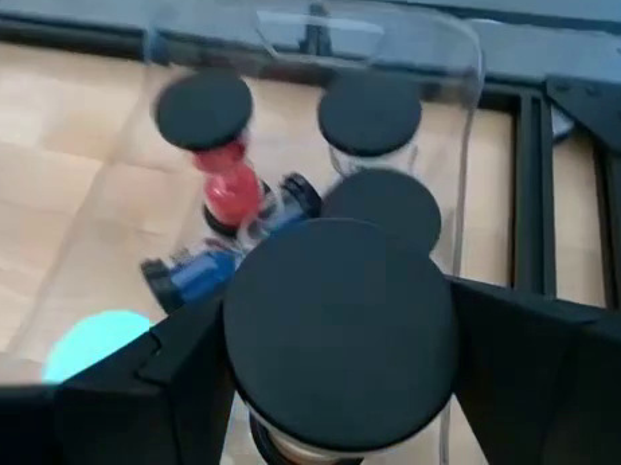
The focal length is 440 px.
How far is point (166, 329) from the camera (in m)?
0.075
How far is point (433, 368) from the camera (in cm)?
8.0
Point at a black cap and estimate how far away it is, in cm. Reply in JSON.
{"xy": [260, 371], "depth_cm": 7.9}
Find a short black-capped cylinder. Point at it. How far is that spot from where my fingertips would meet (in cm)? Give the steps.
Where the fingertips would meet: pixel (340, 296), depth ≈ 10.9 cm
Short black-capped cylinder: pixel (339, 333), depth ≈ 8.2 cm
Ahead = object depth − fingertip depth = 8.2 − 10.9 = -2.7 cm
Right of the fingertips ≈ -0.3 cm
Down from the fingertips ≈ 0.3 cm
Total distance = √(ahead² + right² + down²) = √((-2.7)² + (-0.3)² + 0.3²) = 2.7 cm
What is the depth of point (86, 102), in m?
0.347
